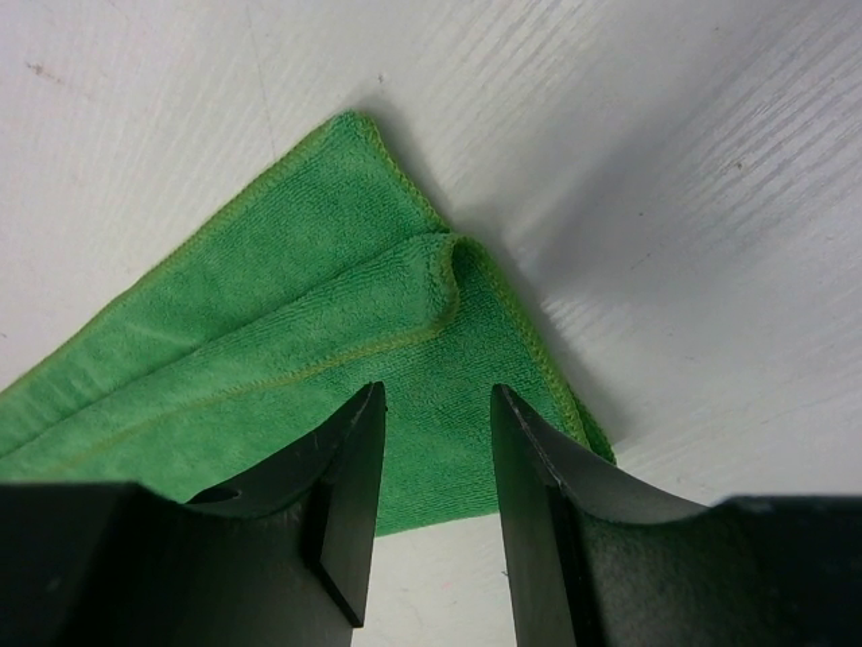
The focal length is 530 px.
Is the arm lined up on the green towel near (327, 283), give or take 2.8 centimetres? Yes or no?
no
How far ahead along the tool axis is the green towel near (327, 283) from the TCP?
~52 millimetres
